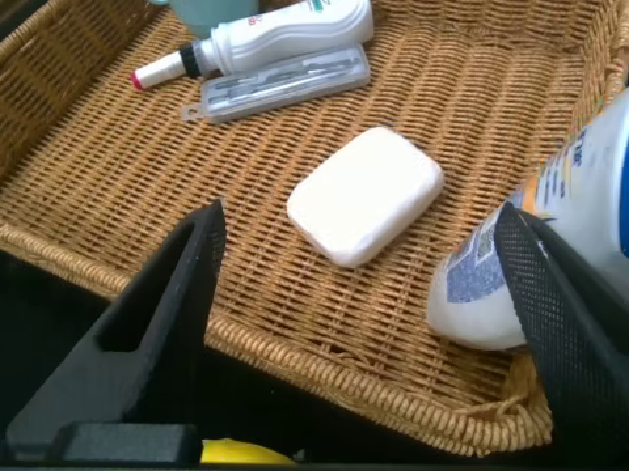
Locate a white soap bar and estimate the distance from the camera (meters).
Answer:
(367, 194), 0.236 meters

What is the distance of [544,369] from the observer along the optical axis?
9.7 cm

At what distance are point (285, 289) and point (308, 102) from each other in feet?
0.493

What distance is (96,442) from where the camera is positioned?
0.202ft

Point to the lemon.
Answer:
(239, 454)

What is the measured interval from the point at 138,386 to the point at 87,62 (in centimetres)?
38.0

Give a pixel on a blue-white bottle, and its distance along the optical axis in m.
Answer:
(604, 196), 0.096 m

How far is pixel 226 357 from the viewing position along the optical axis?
24.1 cm

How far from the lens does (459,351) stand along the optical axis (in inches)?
8.43

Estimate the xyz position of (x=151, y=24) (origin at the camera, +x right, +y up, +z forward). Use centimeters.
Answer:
(-15.4, 20.1, 40.8)

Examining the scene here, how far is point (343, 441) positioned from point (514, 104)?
0.788 ft

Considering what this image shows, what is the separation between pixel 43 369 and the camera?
0.835 ft

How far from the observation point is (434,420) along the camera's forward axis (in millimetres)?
145

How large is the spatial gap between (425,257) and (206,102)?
195 millimetres

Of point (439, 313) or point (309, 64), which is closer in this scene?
point (439, 313)

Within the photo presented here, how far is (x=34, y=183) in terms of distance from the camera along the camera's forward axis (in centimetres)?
32.7

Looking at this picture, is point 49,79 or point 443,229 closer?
point 443,229

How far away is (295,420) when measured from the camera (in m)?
0.217

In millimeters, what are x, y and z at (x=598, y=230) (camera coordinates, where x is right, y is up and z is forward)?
(68, 1, 99)

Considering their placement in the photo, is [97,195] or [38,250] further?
[97,195]
